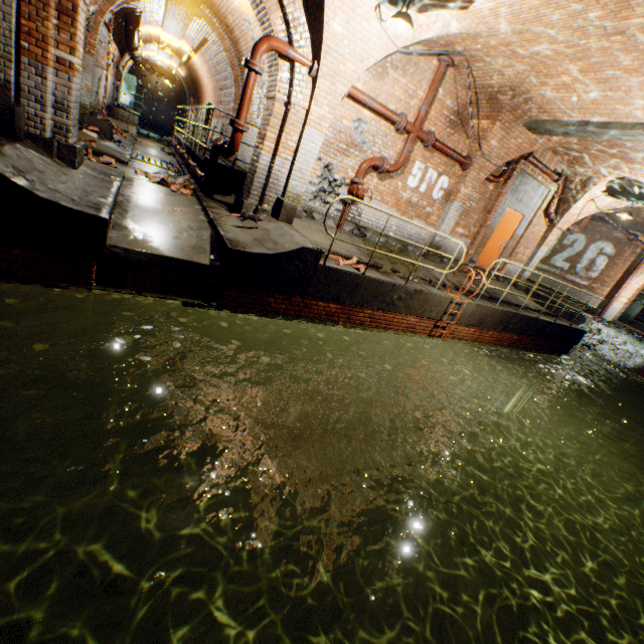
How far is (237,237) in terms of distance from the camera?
592cm

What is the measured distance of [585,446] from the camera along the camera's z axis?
15.1m

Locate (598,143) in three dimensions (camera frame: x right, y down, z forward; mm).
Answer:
(7050, -4559, 8219)

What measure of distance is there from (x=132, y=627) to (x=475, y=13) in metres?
11.0

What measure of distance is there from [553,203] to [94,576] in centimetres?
1588

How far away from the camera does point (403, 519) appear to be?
8.10 metres

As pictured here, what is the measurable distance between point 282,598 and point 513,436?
11308 mm

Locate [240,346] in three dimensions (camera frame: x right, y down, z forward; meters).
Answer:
(-1.61, 0.49, 6.42)

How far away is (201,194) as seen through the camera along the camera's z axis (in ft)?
28.3

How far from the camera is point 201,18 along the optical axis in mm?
10094

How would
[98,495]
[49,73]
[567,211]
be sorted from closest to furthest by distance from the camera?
[49,73] → [98,495] → [567,211]

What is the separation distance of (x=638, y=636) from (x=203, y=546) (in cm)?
1061

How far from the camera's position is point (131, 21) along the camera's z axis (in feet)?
38.9

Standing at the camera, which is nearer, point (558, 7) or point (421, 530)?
point (558, 7)

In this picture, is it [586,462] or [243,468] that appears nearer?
[243,468]

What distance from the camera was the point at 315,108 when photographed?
662cm

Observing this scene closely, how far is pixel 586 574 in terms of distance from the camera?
352 inches

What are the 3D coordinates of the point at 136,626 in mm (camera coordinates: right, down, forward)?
(-2734, 4483, 4742)

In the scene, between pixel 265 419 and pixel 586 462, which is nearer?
pixel 265 419

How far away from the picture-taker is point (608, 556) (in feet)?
31.5

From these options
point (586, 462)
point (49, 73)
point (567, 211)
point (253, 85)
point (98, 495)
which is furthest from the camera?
point (586, 462)

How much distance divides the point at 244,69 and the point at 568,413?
69.2ft

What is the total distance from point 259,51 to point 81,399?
273 inches
